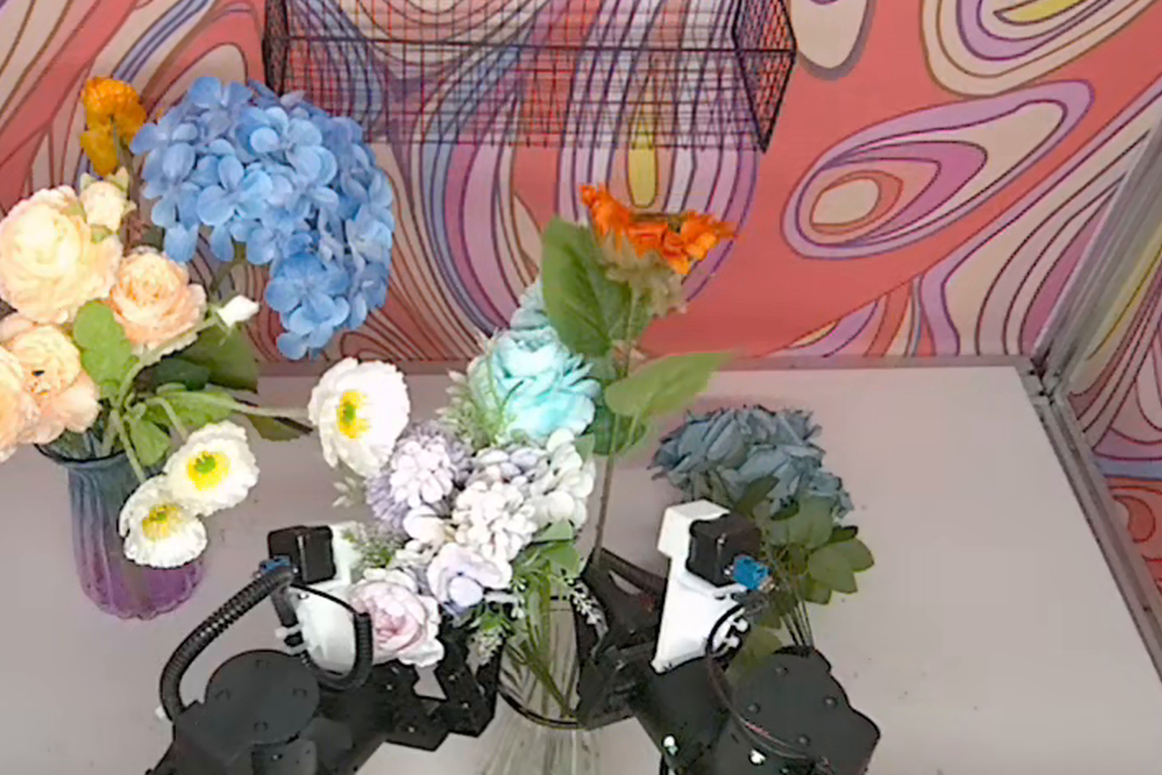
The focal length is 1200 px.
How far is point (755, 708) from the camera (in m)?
0.58
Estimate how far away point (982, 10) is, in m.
1.01
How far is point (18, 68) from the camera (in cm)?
102.7
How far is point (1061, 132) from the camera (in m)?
1.10
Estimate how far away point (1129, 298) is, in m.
1.18
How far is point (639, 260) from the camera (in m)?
0.67
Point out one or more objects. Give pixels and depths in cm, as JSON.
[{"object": "white yellow-centred poppy stem", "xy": [360, 409], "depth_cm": 62.0}, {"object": "orange poppy flower stem", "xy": [110, 109], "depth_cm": 81.2}, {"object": "teal white bouquet", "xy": [772, 468], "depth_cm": 101.4}, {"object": "cream rose flower stem", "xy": [54, 255], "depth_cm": 69.5}, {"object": "blue hydrangea flower stem", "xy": [279, 184], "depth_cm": 71.8}, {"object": "lilac white mixed bouquet", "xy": [468, 518], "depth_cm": 63.9}]
